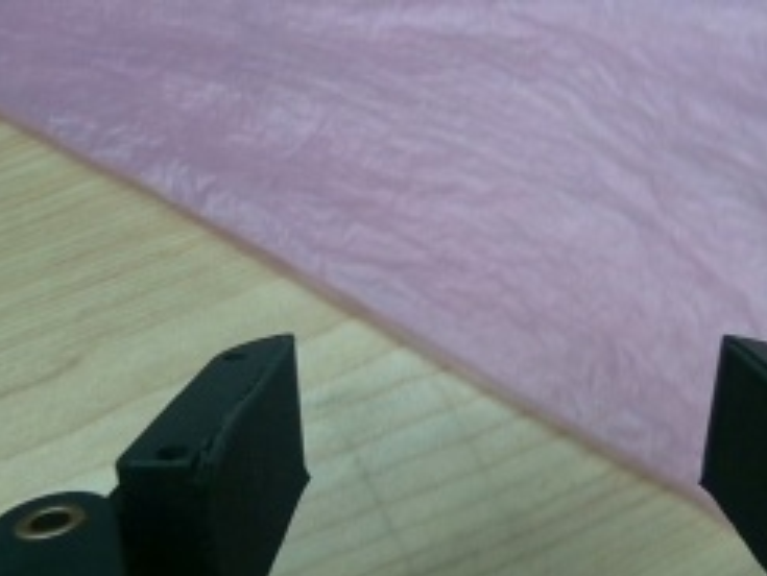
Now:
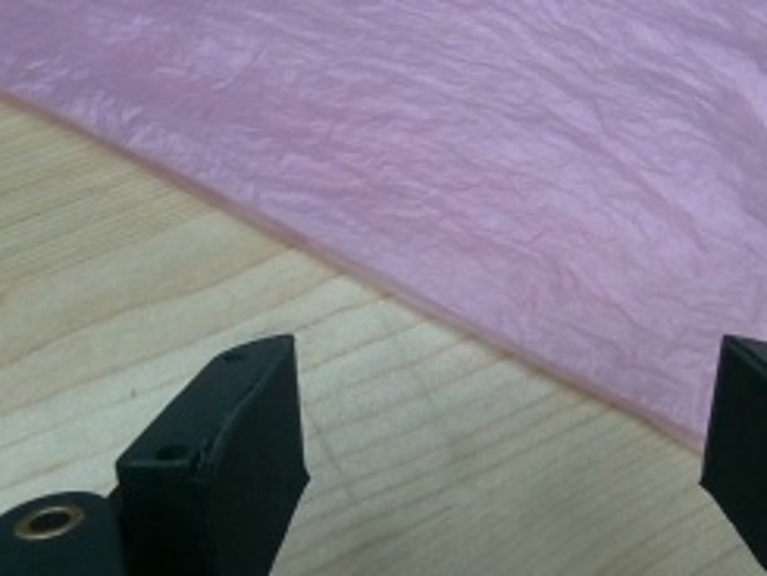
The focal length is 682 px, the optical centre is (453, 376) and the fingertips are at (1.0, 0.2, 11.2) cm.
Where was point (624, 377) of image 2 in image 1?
[679, 460]
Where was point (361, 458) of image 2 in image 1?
[420, 531]
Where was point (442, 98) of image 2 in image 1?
[502, 171]
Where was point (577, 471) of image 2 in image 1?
[631, 552]
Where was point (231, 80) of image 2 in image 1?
[298, 148]
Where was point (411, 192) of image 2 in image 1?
[471, 266]
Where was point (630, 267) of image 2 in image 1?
[685, 347]
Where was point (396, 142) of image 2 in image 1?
[456, 214]
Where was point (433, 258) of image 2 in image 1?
[492, 333]
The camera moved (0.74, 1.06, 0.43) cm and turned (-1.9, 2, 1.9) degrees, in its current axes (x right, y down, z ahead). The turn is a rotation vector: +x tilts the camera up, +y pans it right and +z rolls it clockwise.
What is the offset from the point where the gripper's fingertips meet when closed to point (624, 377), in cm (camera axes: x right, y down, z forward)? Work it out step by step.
Same point in image 1: (679, 460)
Lens distortion: small
Corrected for the turn = (679, 460) rotated by (1.9, -2, -1.9) degrees = (654, 429)
Shift in y = 429 - 377 = 52 px
Pixels from centre = 429 - 376 = 53 px
Depth = (focal length * move down - pixels from centre * move ahead) / shift = (682 * 1.06 - 53 * 0.43) / 52 = (722.92 - 22.79) / 52 = 700.13 / 52 = 13.5 cm
Right of the camera = (x - centre x) * depth / focal length = (624 - 453) * 13.5 / 682 = 3.4 cm
Down from the camera = (y - centre y) * depth / focal length = (377 - 376) * 13.5 / 682 = 0.0 cm
Offset = (right, down, depth) - fingertips = (3.4, 0.0, 13.5) - (1.0, 0.2, 11.2) = (2.4, -0.2, 2.3) cm
Would the fingertips close on that exact spot? no
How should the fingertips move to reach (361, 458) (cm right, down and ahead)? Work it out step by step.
Same point in image 1: (420, 531)
Lens distortion: small
Corrected for the turn = (420, 531) rotated by (1.9, -2, -1.9) degrees = (401, 509)
Shift in y = 509 - 458 = 51 px
Pixels from centre = 509 - 376 = 133 px
Depth = (focal length * move down - pixels from centre * move ahead) / shift = (682 * 1.06 - 133 * 0.43) / 51 = (722.92 - 57.19) / 51 = 665.73 / 51 = 13.1 cm
Right of the camera = (x - centre x) * depth / focal length = (361 - 453) * 13.1 / 682 = -1.8 cm
Down from the camera = (y - centre y) * depth / focal length = (458 - 376) * 13.1 / 682 = 1.6 cm
Offset = (right, down, depth) - fingertips = (-1.8, 1.6, 13.1) - (1.0, 0.2, 11.2) = (-2.8, 1.4, 1.9) cm
Would the fingertips close on that exact spot? no
